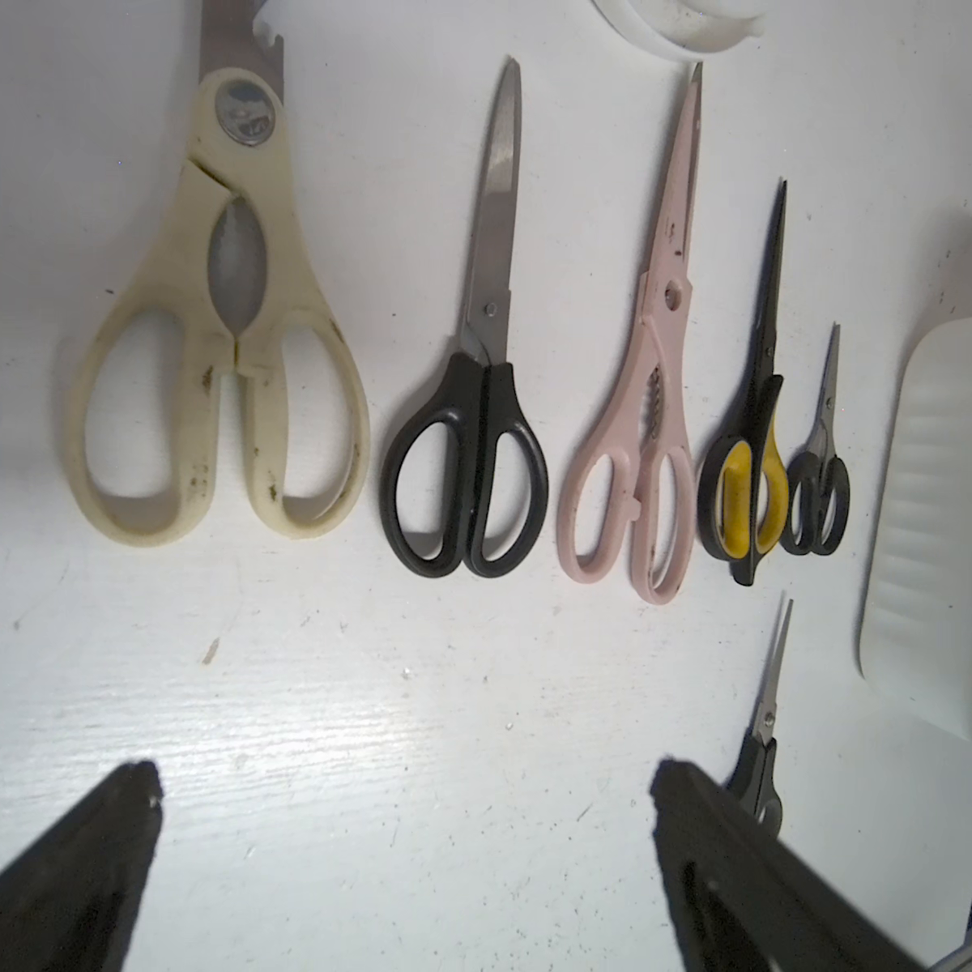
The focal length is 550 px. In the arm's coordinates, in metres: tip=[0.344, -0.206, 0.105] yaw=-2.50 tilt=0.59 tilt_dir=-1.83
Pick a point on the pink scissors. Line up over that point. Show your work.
Pink scissors: at (652, 366)
Where the gripper would land: (276, 612)
Offset right in the image ≈ 0.156 m
Offset up in the image ≈ 0.077 m
Image right, in the arm's axes = (cos(yaw), sin(yaw)) = (cos(-2.50), sin(-2.50)) = (-0.801, -0.598)
Image up, in the arm's axes = (-sin(yaw), cos(yaw)) = (0.598, -0.801)
Move = offset right · image right + offset up · image up = 0.156 · (-0.801, -0.598) + 0.077 · (0.598, -0.801) = (-0.079, -0.155) m
New position = tip + move = (0.344, -0.206) + (-0.079, -0.155) = (0.265, -0.361) m
Length of the move = √((-0.079)² + (-0.155)²) = 0.174 m
Lined up before the move (within 0.02 m)? 0.174 ≥ 0.02, so no
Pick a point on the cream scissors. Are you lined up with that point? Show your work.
Cream scissors: at (236, 156)
Where the gripper would land: (276, 612)
Offset right in the image ≈ -0.009 m
Offset up in the image ≈ 0.124 m
Image right, in the arm's axes = (cos(yaw), sin(yaw)) = (cos(-2.50), sin(-2.50)) = (-0.801, -0.598)
Image up, in the arm's axes = (-sin(yaw), cos(yaw)) = (0.598, -0.801)
Move = offset right · image right + offset up · image up = -0.009 · (-0.801, -0.598) + 0.124 · (0.598, -0.801) = (0.081, -0.094) m
New position = tip + move = (0.344, -0.206) + (0.081, -0.094) = (0.425, -0.300) m
Length of the move = √(0.081² + (-0.094)²) = 0.124 m
Lined up (within 0.02 m)? 0.124 ≥ 0.02, so no
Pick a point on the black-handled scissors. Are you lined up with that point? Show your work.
Black-handled scissors: at (819, 474)
Where the gripper would land: (276, 612)
Offset right in the image ≈ 0.293 m
Offset up in the image ≈ 0.027 m
Image right, in the arm's axes = (cos(yaw), sin(yaw)) = (cos(-2.50), sin(-2.50)) = (-0.801, -0.598)
Image up, in the arm's axes = (-sin(yaw), cos(yaw)) = (0.598, -0.801)
Move = offset right · image right + offset up · image up = 0.293 · (-0.801, -0.598) + 0.027 · (0.598, -0.801) = (-0.219, -0.197) m
New position = tip + move = (0.344, -0.206) + (-0.219, -0.197) = (0.125, -0.403) m
Length of the move = √((-0.219)² + (-0.197)²) = 0.295 m
Lined up (within 0.02 m)? 0.295 ≥ 0.02, so no
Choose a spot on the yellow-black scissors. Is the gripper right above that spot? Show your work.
Yellow-black scissors: at (743, 488)
Where the gripper would land: (276, 612)
Offset right in the image ≈ 0.218 m
Offset up in the image ≈ 0.026 m
Image right, in the arm's axes = (cos(yaw), sin(yaw)) = (cos(-2.50), sin(-2.50)) = (-0.801, -0.598)
Image up, in the arm's axes = (-sin(yaw), cos(yaw)) = (0.598, -0.801)
Move = offset right · image right + offset up · image up = 0.218 · (-0.801, -0.598) + 0.026 · (0.598, -0.801) = (-0.159, -0.151) m
New position = tip + move = (0.344, -0.206) + (-0.159, -0.151) = (0.185, -0.357) m
Length of the move = √((-0.159)² + (-0.151)²) = 0.219 m
Lined up (within 0.02 m)? 0.219 ≥ 0.02, so no
